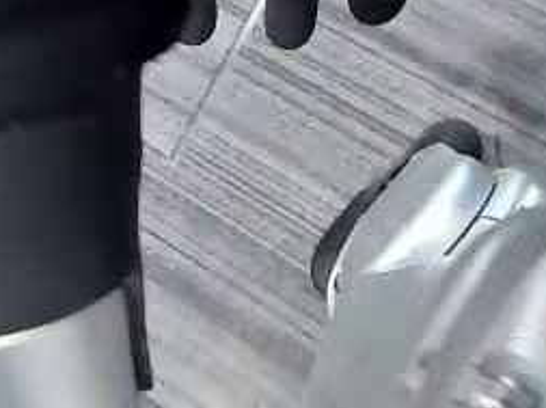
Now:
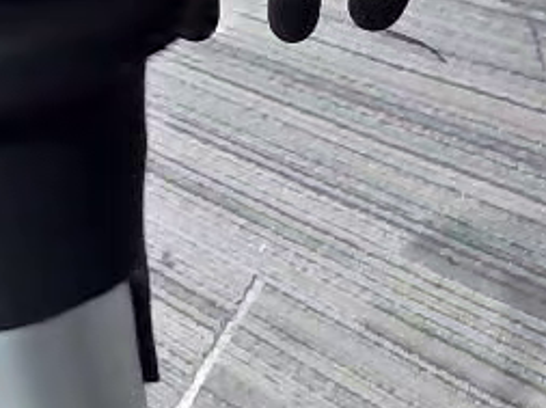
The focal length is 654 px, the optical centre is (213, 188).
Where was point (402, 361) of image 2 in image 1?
out of view
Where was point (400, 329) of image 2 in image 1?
out of view
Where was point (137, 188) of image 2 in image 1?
on the gripper
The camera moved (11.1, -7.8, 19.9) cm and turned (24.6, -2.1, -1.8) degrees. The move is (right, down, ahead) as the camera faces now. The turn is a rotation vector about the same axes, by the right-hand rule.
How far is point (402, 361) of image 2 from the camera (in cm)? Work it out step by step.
In image 1: out of view, so can't triangulate
Depth by eye ≈ 41.4 cm
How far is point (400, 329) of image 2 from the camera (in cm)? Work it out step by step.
In image 1: out of view, so can't triangulate
Depth by eye ≈ 42.3 cm
